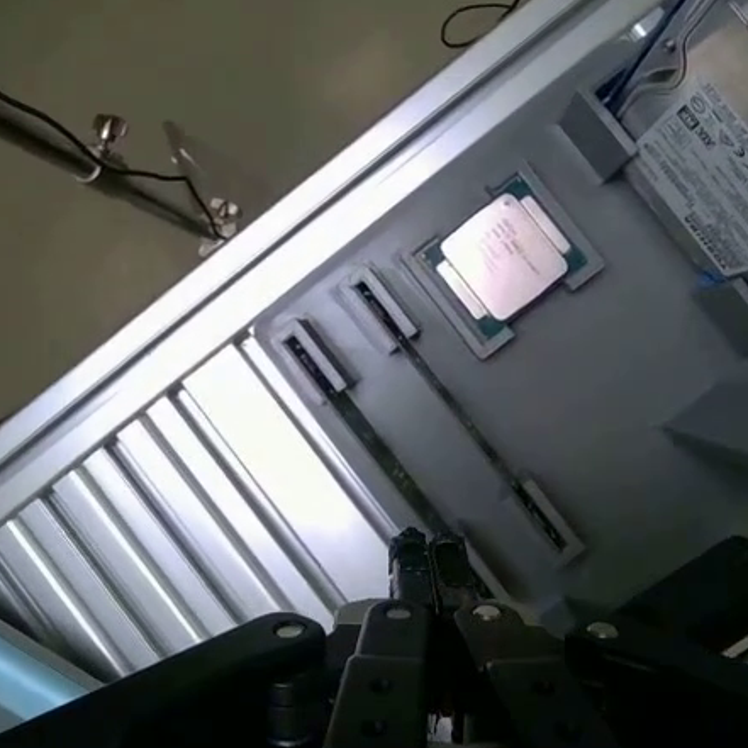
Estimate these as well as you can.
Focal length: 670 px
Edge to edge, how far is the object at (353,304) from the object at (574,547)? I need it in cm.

7 cm.

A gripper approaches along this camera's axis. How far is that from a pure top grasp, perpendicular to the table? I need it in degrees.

7 deg.

